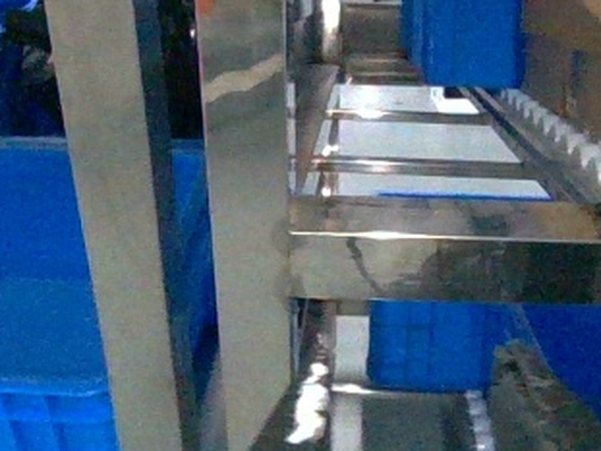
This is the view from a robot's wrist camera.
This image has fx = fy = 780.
**Which one's nearer, the point at x=513, y=448 or the point at x=306, y=227?**
the point at x=513, y=448

**Which one's nearer, the point at x=207, y=105 or the point at x=138, y=393?**
the point at x=207, y=105

**Which one's nearer, the point at x=167, y=186 or the point at x=569, y=419?**
the point at x=569, y=419

**In three-dimensional space, how far apart are the point at x=207, y=105 and the point at x=513, y=448?**
27.1 centimeters

**Looking at this photo, what's the depth of the point at x=16, y=80?**
99.6 centimeters

**Give an estimate of the distance between the point at x=16, y=80 and the point at x=569, y=419.**
101.4 centimeters

**From the point at x=138, y=393, how far is the point at x=306, y=227?**
14.5 centimeters

